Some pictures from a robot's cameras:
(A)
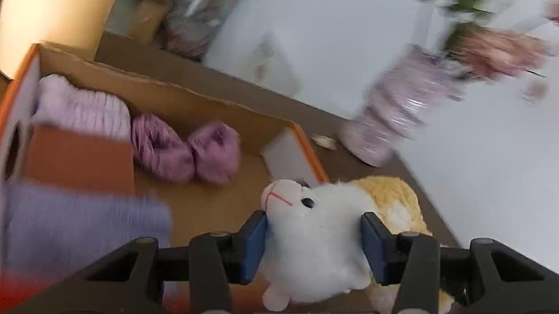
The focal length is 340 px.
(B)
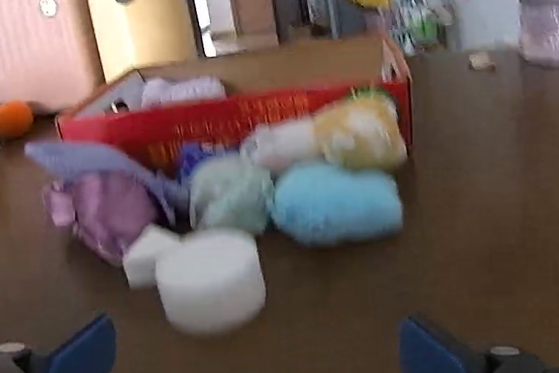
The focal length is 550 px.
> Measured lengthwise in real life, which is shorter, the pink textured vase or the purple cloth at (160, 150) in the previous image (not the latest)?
purple cloth
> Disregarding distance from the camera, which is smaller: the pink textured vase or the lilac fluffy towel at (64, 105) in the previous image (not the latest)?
lilac fluffy towel
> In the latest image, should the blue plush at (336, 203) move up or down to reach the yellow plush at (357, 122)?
up
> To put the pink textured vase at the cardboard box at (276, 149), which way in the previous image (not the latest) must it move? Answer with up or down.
down
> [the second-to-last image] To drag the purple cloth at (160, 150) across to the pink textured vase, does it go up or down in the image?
up
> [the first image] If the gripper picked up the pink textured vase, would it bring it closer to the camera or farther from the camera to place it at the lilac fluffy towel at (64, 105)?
closer
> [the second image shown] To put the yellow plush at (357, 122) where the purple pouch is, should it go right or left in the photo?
left
